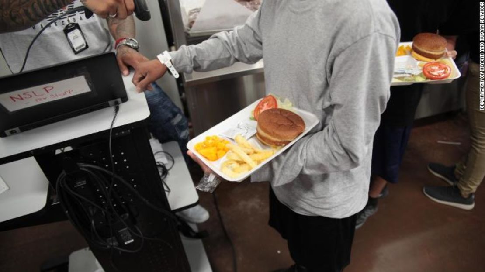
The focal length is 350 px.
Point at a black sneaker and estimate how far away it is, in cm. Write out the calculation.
Pixel: (449, 196)
Endpoints: (423, 189), (474, 203)
Apparent span = √((474 − 423)² + (203 − 189)²) = 53 px
Real span ≈ 20.8 cm
Distance = focal length × real span ÷ apparent span = 350 × 20.8 ÷ 53 = 137.4 cm
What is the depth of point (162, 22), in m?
1.330
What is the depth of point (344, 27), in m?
0.527
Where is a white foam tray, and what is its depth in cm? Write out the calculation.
Pixel: (251, 140)
Endpoints: (194, 153), (317, 118)
Apparent span = √((317 − 194)² + (153 − 118)²) = 128 px
Real span ≈ 26.5 cm
Distance = focal length × real span ÷ apparent span = 350 × 26.5 ÷ 128 = 72.5 cm
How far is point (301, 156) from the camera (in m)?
0.636
